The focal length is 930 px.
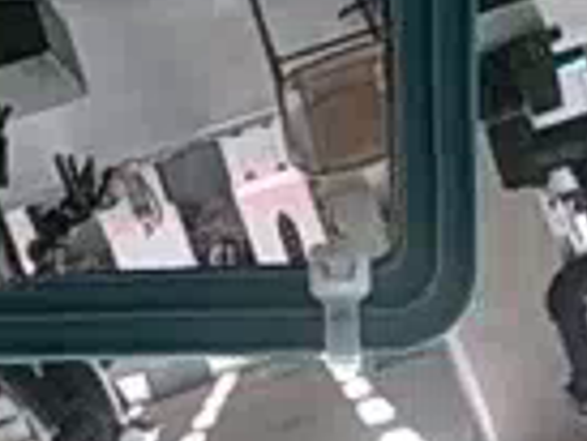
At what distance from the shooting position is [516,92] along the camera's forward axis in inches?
64.82

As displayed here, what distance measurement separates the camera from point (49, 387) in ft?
7.787

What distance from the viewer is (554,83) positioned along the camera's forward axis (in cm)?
159.7

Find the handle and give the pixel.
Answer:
(409, 113)

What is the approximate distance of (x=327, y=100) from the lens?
3168 millimetres

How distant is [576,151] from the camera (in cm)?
168.9
